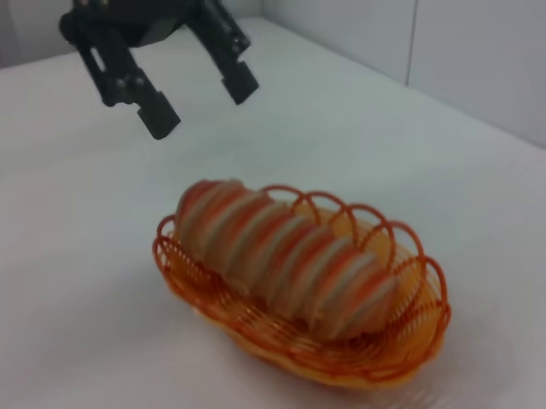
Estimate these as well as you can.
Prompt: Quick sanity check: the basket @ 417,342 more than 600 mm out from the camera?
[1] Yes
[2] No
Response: [2] No

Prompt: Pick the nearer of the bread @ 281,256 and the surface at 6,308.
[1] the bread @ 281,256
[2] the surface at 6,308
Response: [1] the bread @ 281,256

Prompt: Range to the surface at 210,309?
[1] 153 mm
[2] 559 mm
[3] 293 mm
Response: [3] 293 mm

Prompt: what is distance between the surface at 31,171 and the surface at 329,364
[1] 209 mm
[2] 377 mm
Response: [2] 377 mm

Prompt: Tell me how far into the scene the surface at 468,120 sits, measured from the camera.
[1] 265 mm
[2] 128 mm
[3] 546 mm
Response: [3] 546 mm

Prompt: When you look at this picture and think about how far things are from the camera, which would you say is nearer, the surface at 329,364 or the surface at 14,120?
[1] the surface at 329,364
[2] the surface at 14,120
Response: [1] the surface at 329,364

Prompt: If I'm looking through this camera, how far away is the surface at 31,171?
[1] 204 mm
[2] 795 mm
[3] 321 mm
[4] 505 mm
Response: [4] 505 mm

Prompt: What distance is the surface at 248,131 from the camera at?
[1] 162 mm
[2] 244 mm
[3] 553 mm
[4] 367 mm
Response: [3] 553 mm

